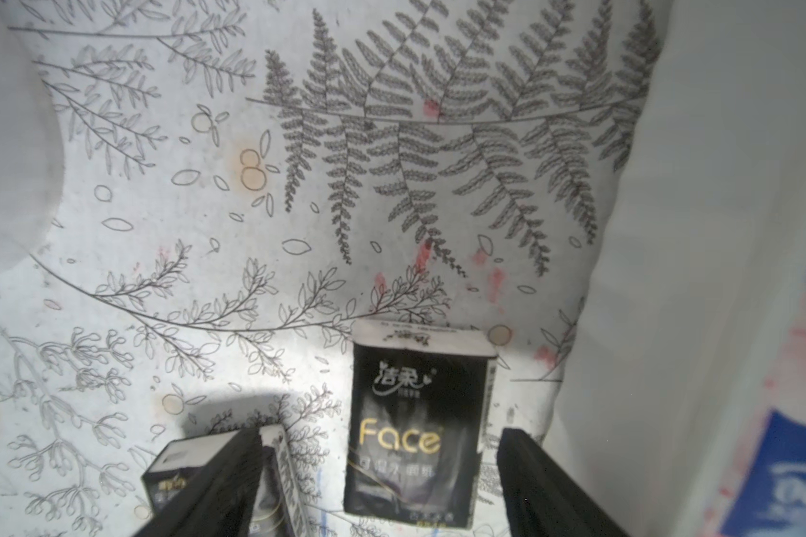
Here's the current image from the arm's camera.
- How far do I need to slide sideways to line up with the black packet @ <424, 372>? Answer in cm.
= right by 1.3
- What's the offset between my fingertips and the storage box @ <281, 531>, per axis of my own frame? Answer in cm.
= left by 3.7, then down by 4.6, then forward by 0.1
- how far is the black packet @ <424, 372> off the gripper line vertically in the hand cam
Answer in cm.
= up by 1.4
- How far is the black packet @ <424, 372> in front of your fingers, counting only the direction they point? Answer in cm. Number only.
= 1.4
